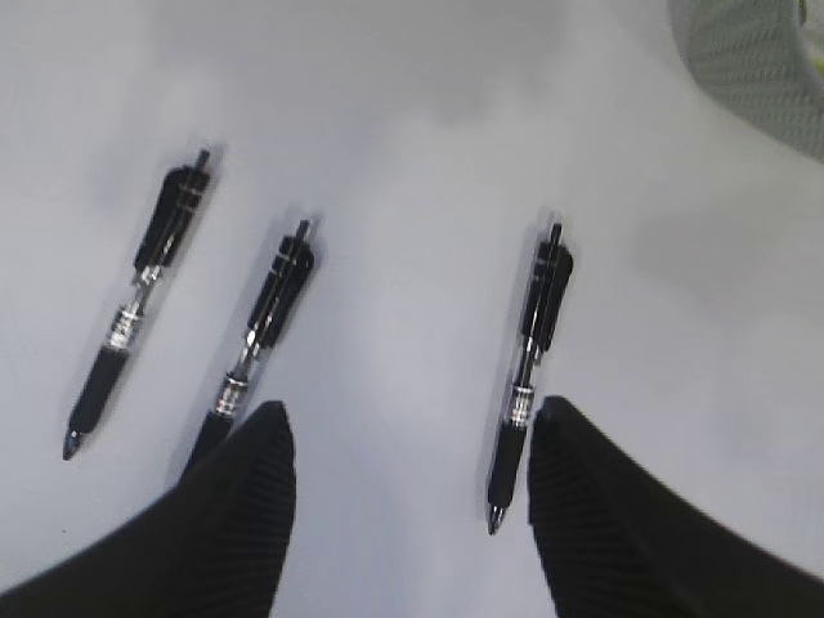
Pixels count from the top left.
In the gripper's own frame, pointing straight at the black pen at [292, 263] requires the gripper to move down.
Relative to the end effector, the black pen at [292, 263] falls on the left.
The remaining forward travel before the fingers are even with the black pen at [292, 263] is 14.4 cm.
